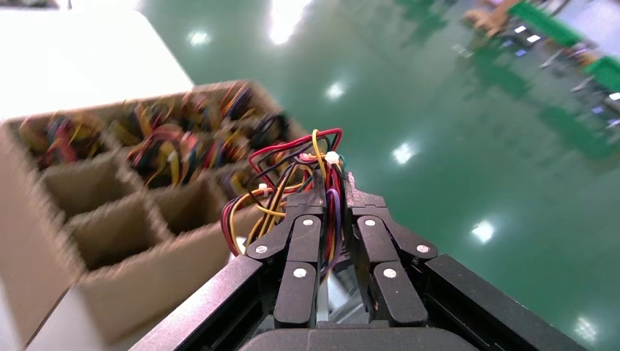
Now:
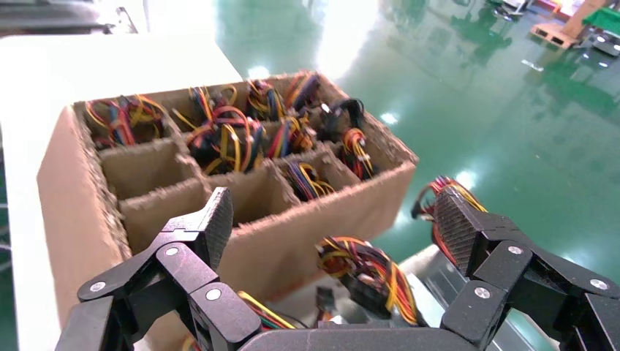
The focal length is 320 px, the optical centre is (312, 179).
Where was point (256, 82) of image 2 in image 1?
[191, 100]
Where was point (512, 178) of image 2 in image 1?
[437, 157]
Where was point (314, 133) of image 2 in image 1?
[246, 142]
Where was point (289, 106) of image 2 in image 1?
[223, 117]
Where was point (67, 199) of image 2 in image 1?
[11, 220]
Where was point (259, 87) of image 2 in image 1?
[194, 106]
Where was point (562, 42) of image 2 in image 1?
[488, 30]
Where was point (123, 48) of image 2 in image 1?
[43, 27]
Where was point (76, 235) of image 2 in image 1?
[25, 254]
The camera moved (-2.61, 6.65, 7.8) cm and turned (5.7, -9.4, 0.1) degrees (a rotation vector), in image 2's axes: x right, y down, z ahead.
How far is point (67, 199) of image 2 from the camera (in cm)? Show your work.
Match in image 1: (11, 220)
Lens distortion: small
Without the rotation = (11, 220) rotated by (-5.7, 9.4, -0.1) degrees = (94, 246)
Shift in y = 246 - 199 = 47 px
Pixels from centre = 246 - 179 = 67 px
Depth = (focal length * move down - pixels from centre * move ahead) / shift = (320 * 6.65 - 67 * 7.8) / 47 = (2128 - 522.6) / 47 = 1605.4 / 47 = 34.2 cm
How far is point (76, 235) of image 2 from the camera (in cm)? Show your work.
Match in image 1: (25, 254)
Lens distortion: small
Without the rotation = (25, 254) rotated by (-5.7, 9.4, -0.1) degrees = (102, 278)
Shift in y = 278 - 235 = 43 px
Pixels from centre = 278 - 179 = 99 px
Depth = (focal length * move down - pixels from centre * move ahead) / shift = (320 * 6.65 - 99 * 7.8) / 43 = (2128 - 772.2) / 43 = 1355.8 / 43 = 31.5 cm
